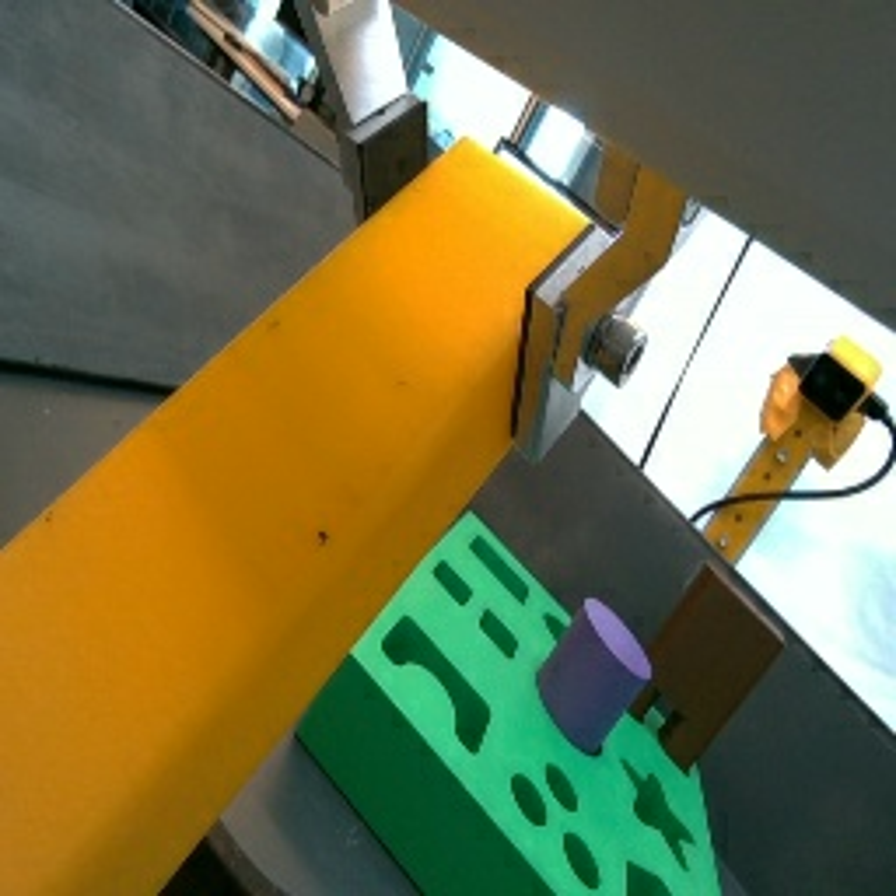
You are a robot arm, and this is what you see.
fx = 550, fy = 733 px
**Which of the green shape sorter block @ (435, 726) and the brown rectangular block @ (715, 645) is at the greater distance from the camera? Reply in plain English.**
I think the brown rectangular block.

